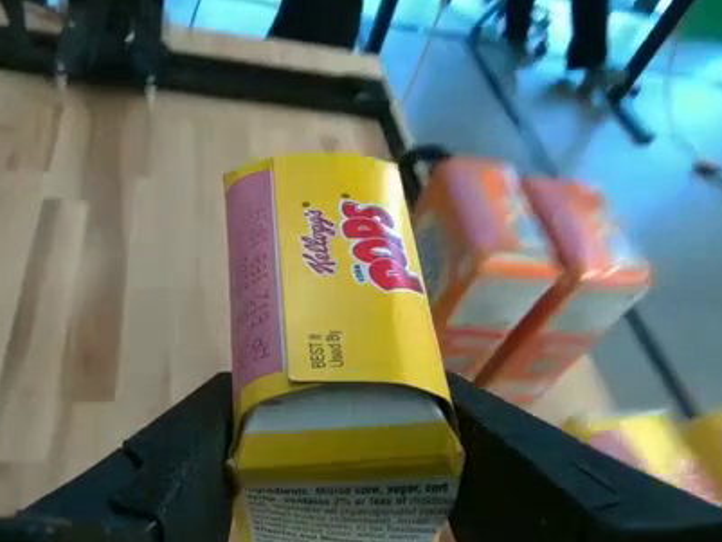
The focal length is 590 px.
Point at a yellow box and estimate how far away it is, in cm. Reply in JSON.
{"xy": [348, 449], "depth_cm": 8.7}
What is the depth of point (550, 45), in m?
3.234
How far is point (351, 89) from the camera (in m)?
0.836
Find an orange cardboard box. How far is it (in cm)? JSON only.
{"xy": [492, 269], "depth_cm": 25.0}
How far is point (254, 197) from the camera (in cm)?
11.4
